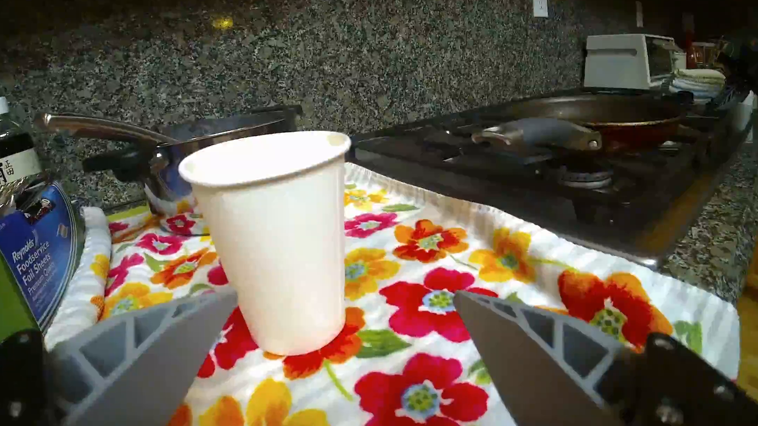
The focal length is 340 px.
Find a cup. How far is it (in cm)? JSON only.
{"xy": [268, 193], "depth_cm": 13.4}
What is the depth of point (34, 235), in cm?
22.7
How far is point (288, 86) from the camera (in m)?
0.615
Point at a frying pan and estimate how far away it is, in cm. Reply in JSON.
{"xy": [594, 124], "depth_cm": 30.0}
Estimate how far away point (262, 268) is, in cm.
15.2
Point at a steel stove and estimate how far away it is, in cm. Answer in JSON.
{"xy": [629, 206], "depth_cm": 23.0}
